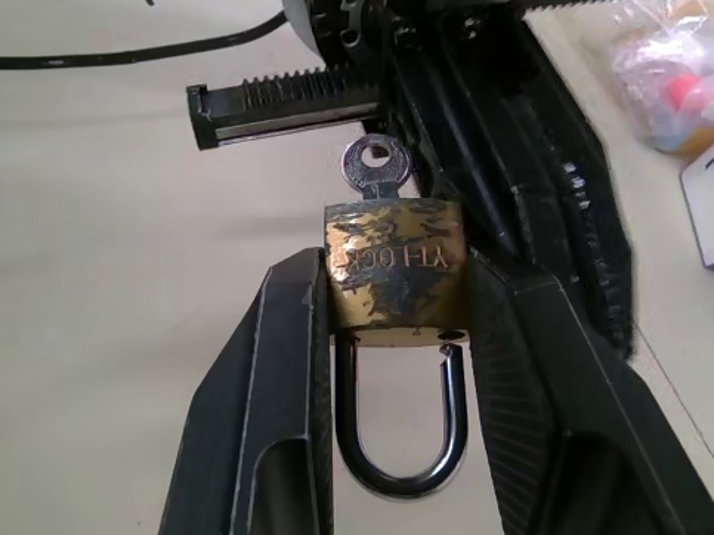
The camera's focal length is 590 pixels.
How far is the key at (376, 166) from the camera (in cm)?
11.1
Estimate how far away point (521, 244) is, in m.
0.098
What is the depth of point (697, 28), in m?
0.471
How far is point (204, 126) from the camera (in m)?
0.127
